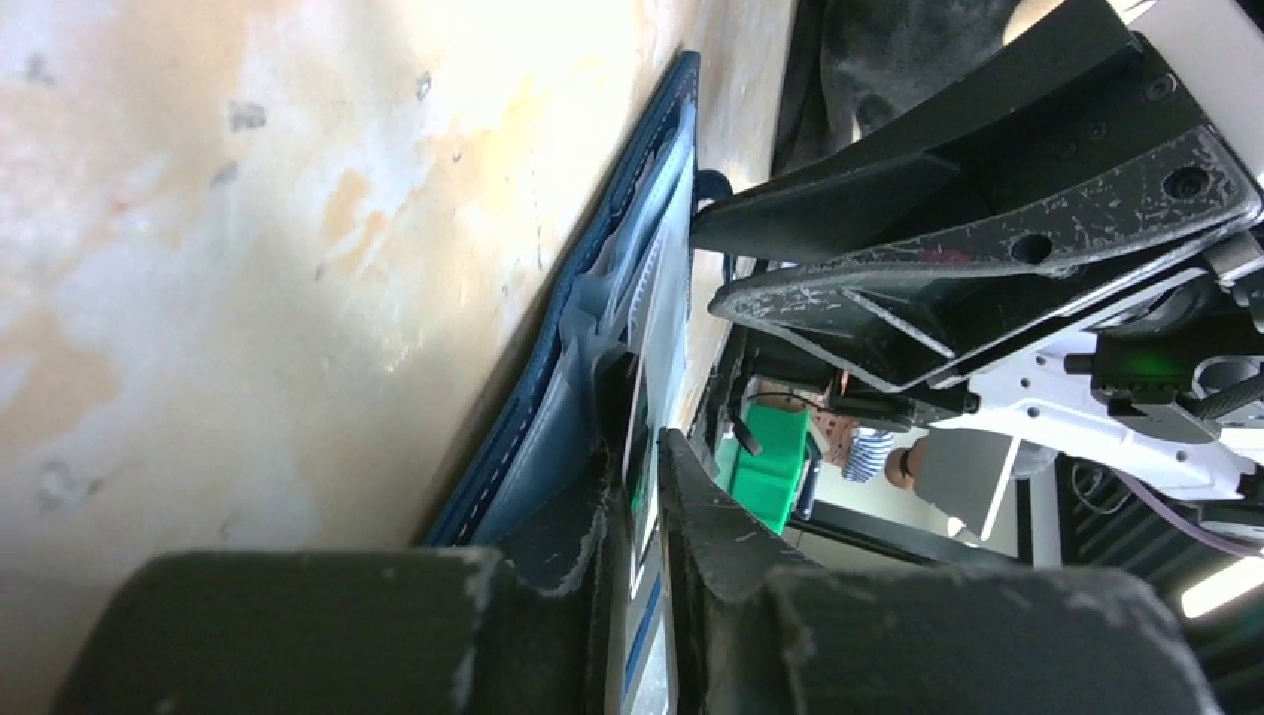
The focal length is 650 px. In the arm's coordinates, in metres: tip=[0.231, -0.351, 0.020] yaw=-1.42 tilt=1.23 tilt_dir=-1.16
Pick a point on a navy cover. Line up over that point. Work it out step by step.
Navy cover: pixel (550, 402)
Going straight down, the gripper lands at: (641, 440)
Error right in the image ~ -0.029 m
Error up in the image ~ 0.033 m
Image right, in the arm's axes = (cos(yaw), sin(yaw)) = (cos(-1.42), sin(-1.42)) = (0.150, -0.989)
Image up, in the arm's axes = (-sin(yaw), cos(yaw)) = (0.989, 0.150)
Move = error right * image right + error up * image up = -0.029 * (0.150, -0.989) + 0.033 * (0.989, 0.150) = (0.028, 0.034) m
Goal = tip + move = (0.231, -0.351) + (0.028, 0.034) = (0.259, -0.317) m
Distance to move = sqrt(0.028**2 + 0.034**2) = 0.044 m
Lined up already (within 0.02 m)? 0.044 >= 0.02, so no
